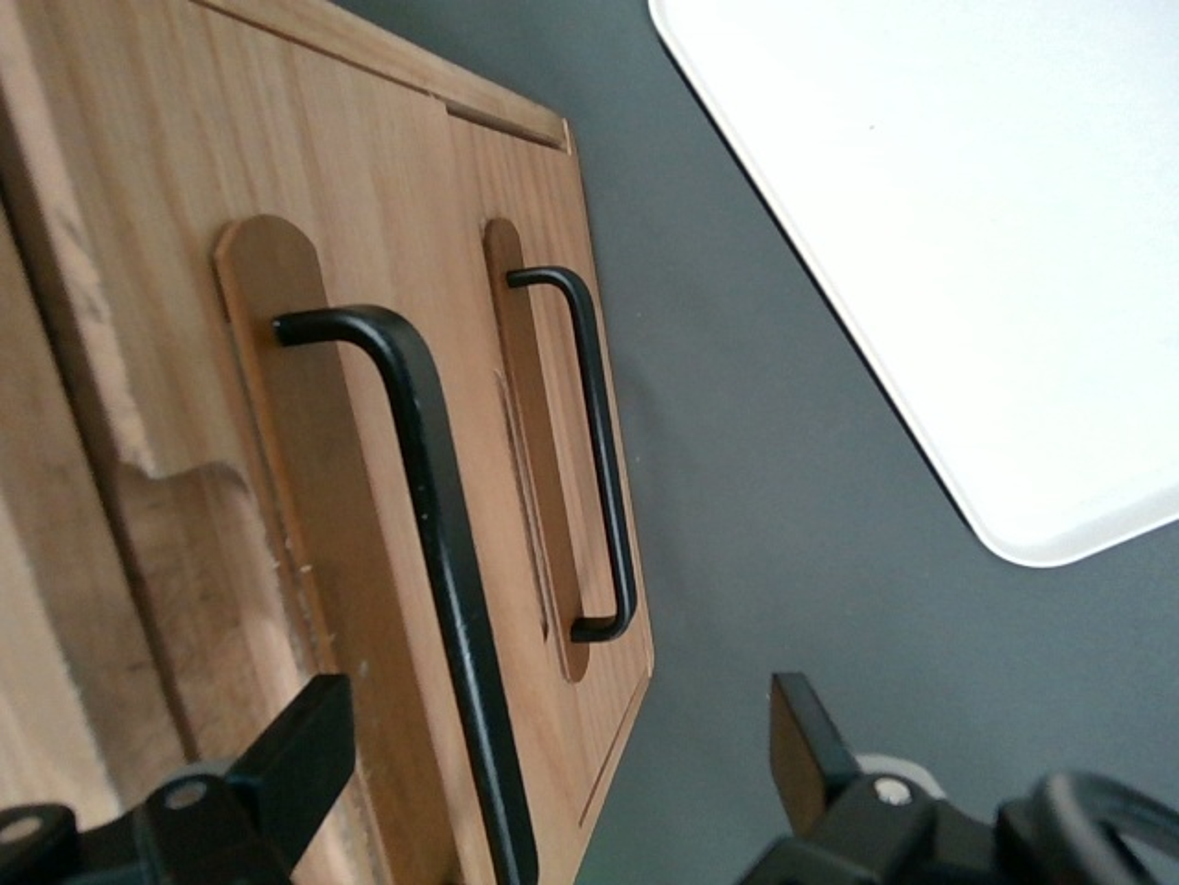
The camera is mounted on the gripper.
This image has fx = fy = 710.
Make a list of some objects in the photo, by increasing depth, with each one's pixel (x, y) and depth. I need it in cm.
1. wooden cabinet: [174, 174], 13.4 cm
2. white tray: [984, 194], 34.5 cm

